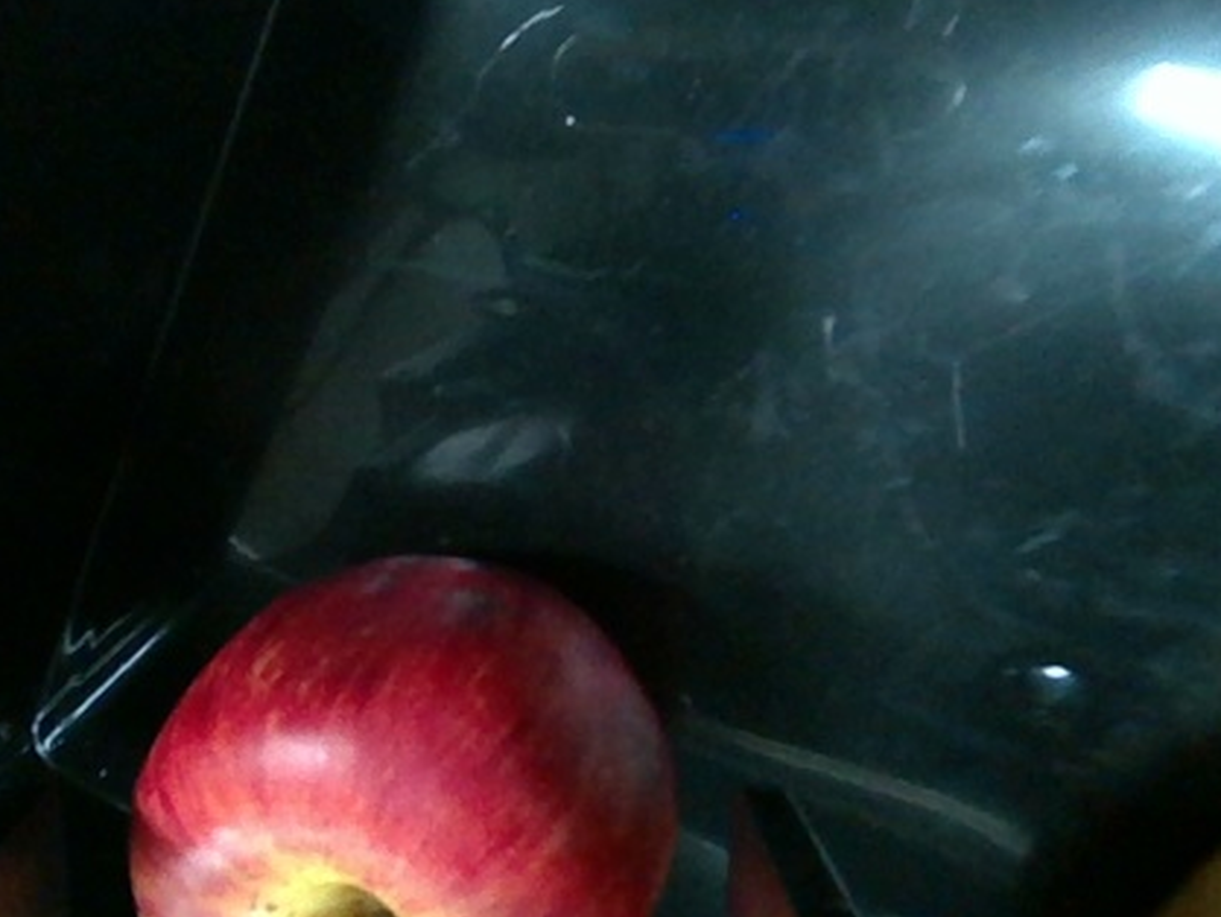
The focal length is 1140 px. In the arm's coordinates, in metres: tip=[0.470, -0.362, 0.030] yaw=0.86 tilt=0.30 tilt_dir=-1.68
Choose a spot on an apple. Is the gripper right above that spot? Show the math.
Apple: pixel (404, 845)
Spot straight below the gripper: (396, 846)
Error right in the image ≈ 0.012 m
Error up in the image ≈ 0.025 m
Image right, in the arm's axes = (cos(yaw), sin(yaw)) = (cos(0.86), sin(0.86)) = (0.652, 0.758)
Image up, in the arm's axes = (-sin(yaw), cos(yaw)) = (-0.758, 0.652)
Move = error right × image right + error up × image up = 0.012 × (0.652, 0.758) + 0.025 × (-0.758, 0.652) = (-0.011, 0.025) m
Target = tip + move = (0.470, -0.362) + (-0.011, 0.025) = (0.459, -0.337) m
Length of the move = √((-0.011)² + 0.025²) = 0.027 m
Lined up (within 0.02 m)? 0.027 ≥ 0.02, so no
